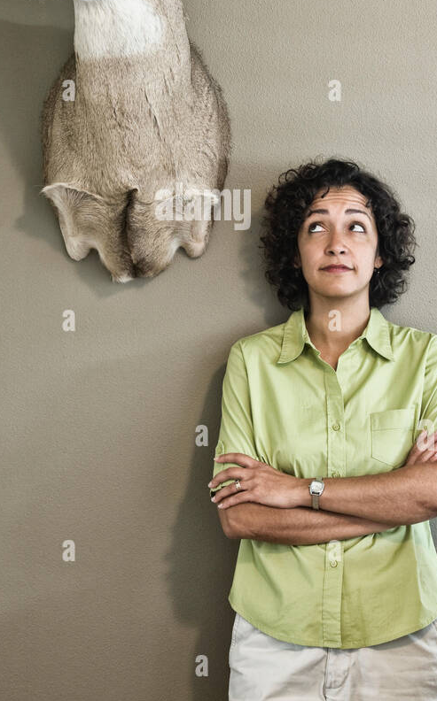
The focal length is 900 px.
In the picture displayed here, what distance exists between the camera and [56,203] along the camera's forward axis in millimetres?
2135

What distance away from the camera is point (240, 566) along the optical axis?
2.07 m

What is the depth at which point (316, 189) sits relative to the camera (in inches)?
81.1

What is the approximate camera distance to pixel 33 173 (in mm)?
2200

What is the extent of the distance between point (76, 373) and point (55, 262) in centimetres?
28

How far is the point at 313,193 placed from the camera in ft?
6.75

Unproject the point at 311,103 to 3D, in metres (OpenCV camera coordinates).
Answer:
(0.23, -0.61, 2.17)

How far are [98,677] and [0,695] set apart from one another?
0.24 m

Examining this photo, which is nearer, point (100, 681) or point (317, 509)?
point (317, 509)

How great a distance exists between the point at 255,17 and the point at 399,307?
0.80 m

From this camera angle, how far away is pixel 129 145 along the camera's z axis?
201cm

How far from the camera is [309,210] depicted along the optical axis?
205 cm

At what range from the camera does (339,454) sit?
6.49ft

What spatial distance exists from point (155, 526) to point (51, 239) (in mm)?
748

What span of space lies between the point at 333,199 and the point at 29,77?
0.83 metres

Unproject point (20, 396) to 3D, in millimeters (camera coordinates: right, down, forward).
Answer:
(-489, 113, 2236)

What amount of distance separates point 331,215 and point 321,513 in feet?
2.15

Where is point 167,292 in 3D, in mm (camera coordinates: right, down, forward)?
(-125, -144, 2211)

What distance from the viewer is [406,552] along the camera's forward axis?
78.0 inches
